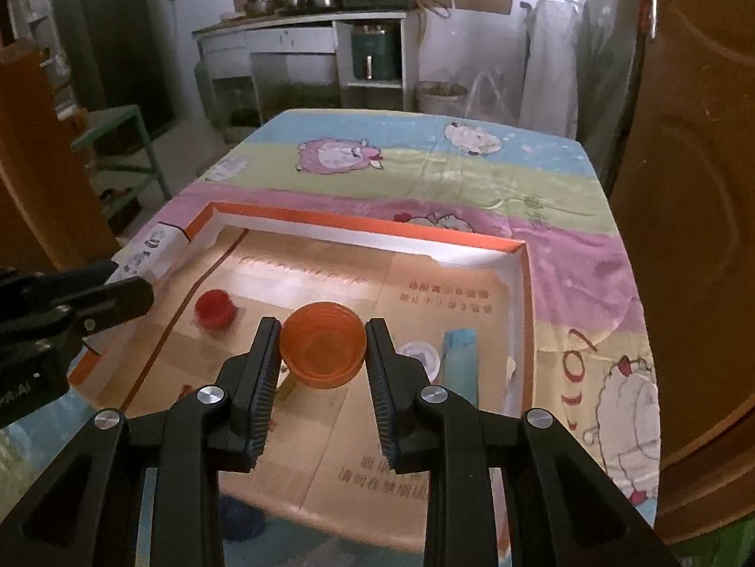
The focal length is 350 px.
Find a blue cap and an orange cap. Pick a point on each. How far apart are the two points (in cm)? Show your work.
Blue cap: pixel (236, 518), depth ≈ 14.2 cm
Orange cap: pixel (322, 352), depth ≈ 11.6 cm
Difference across the image ≈ 12.5 cm
Depth difference = 14.2 − 11.6 = 2.6 cm
Straight-line distance = √(difference across the image² + depth difference²) = √(12.5² + 2.6²) = 12.8 cm
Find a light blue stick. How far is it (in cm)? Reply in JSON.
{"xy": [460, 362], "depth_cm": 19.9}
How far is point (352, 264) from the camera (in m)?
0.295
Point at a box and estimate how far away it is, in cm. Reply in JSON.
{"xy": [151, 253], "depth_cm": 16.2}
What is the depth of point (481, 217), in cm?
32.9
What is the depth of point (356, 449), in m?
0.179
